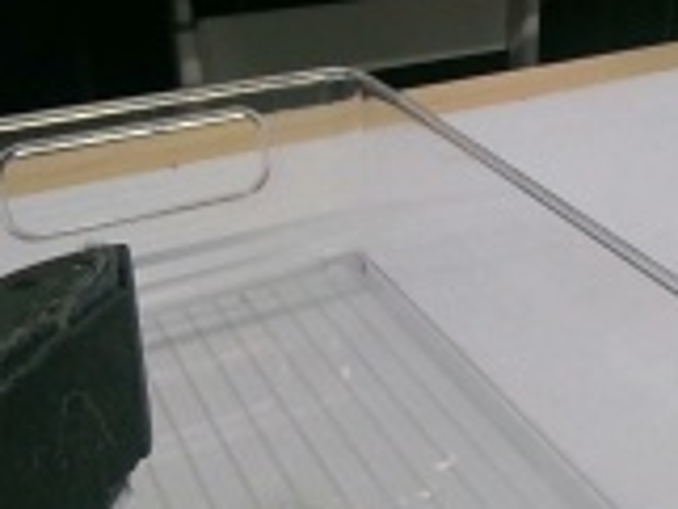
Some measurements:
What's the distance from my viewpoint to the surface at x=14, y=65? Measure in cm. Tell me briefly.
The range from the camera to the surface at x=14, y=65 is 140.0 cm.
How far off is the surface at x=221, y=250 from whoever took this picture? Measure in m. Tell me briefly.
The distance between the lens and the surface at x=221, y=250 is 0.378 m.
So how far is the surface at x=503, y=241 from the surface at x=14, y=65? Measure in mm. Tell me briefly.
Straight-line distance, the surface at x=503, y=241 to the surface at x=14, y=65: 1267 mm.
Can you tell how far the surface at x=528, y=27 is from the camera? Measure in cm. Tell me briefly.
The surface at x=528, y=27 appears at a camera distance of 198.8 cm.
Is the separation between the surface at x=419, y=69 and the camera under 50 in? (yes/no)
No
